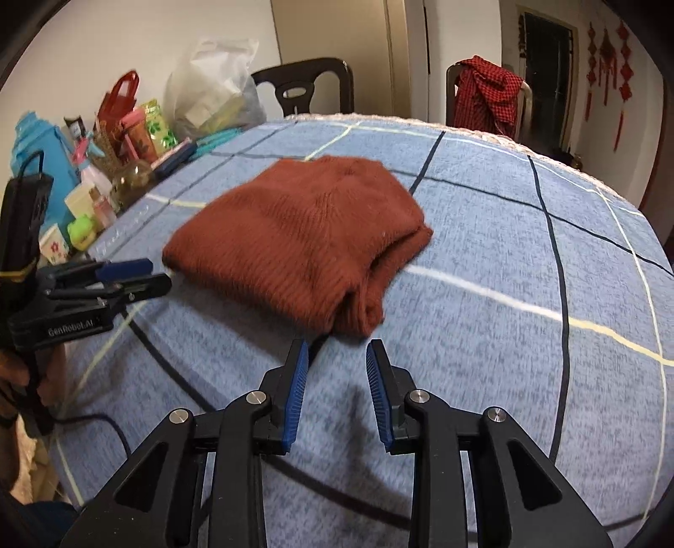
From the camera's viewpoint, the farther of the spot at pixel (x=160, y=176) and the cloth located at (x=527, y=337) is the spot at pixel (x=160, y=176).
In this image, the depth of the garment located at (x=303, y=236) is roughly 166 millimeters.
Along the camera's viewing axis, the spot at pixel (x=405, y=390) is 83 millimeters out.
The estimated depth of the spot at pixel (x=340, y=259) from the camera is 142 millimeters.
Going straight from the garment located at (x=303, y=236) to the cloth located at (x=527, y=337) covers 164 millimeters.
